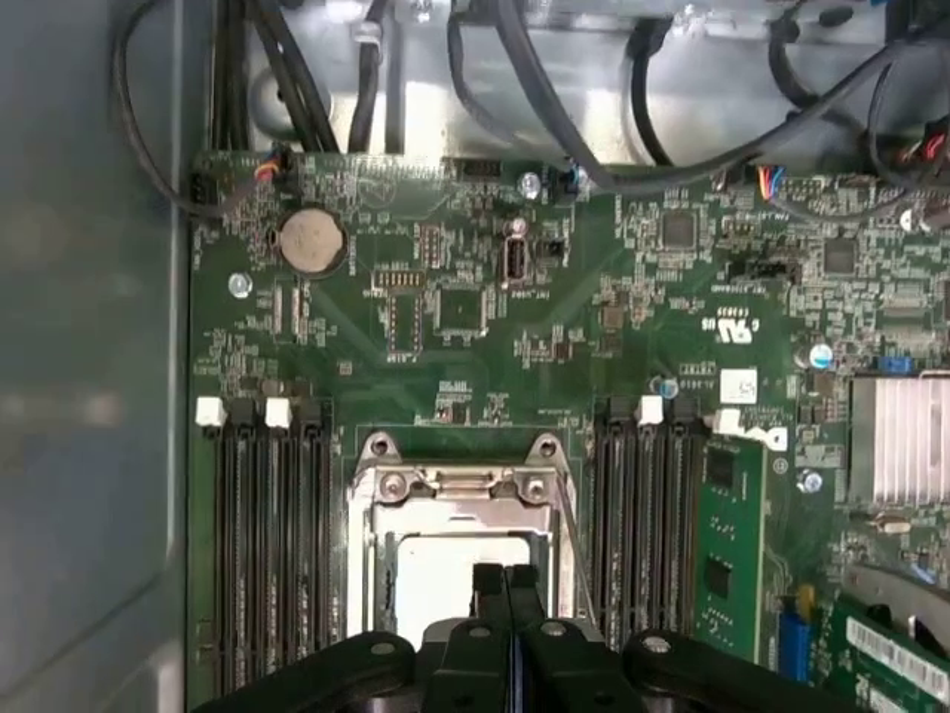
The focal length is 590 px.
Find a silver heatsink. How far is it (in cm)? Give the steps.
Pixel: (901, 415)
Edge pixels: (899, 379), (899, 504)
Apparent size = 504 - 379 = 125 px
Physical size ~ 4.2 cm
Distance = focal length * physical size / apparent size = 590 * 4.2 / 125 = 19.8 cm
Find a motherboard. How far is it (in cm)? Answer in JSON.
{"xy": [671, 400], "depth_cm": 18.5}
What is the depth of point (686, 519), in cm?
19.7
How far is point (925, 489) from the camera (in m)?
0.19
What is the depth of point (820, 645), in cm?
18.7
